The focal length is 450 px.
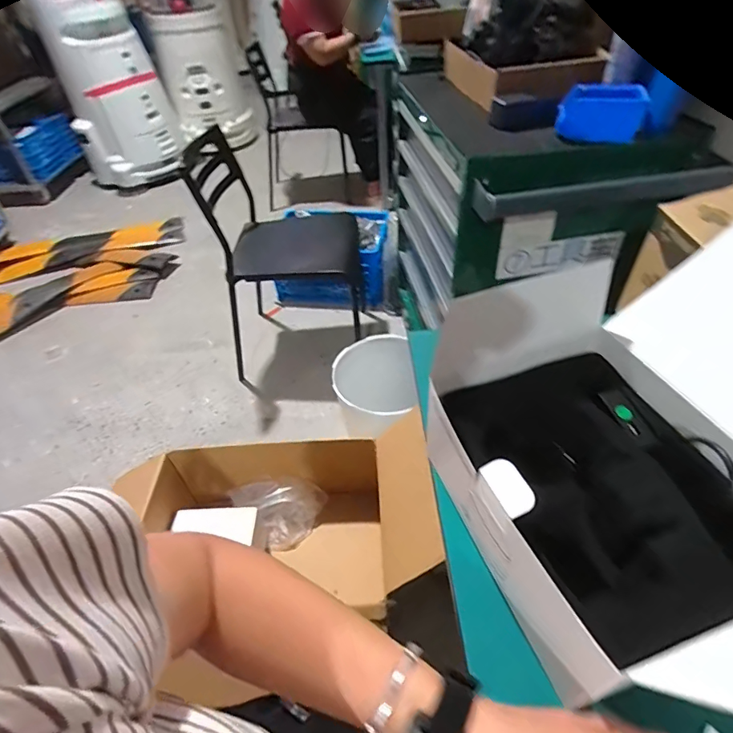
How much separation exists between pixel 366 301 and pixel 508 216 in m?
1.027

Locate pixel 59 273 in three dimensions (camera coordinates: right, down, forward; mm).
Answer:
(-1635, -498, 2421)

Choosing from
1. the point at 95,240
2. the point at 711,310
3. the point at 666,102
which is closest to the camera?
the point at 711,310

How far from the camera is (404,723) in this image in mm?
271

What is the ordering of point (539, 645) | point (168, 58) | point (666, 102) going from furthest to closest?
point (168, 58)
point (666, 102)
point (539, 645)

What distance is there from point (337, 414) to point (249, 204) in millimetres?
764

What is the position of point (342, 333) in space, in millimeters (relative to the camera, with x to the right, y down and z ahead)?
(-92, -125, 1700)

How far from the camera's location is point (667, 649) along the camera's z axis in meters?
0.278

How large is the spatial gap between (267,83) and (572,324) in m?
2.324

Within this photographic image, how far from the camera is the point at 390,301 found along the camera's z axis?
1832 millimetres

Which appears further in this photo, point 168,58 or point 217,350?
point 168,58

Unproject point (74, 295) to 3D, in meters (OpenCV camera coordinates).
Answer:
(-1.368, -0.332, 2.126)

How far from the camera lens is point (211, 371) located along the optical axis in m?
1.723

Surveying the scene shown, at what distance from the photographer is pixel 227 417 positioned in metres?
1.583

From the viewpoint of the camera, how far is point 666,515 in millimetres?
369

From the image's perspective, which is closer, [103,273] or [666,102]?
[666,102]

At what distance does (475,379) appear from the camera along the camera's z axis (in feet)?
1.540

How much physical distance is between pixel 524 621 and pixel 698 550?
146 mm

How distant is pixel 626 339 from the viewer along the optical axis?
46.7cm

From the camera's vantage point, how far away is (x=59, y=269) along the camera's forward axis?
7.983 ft

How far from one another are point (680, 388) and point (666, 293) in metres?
0.099

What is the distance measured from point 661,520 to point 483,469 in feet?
0.483

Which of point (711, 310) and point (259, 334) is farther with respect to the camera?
point (259, 334)
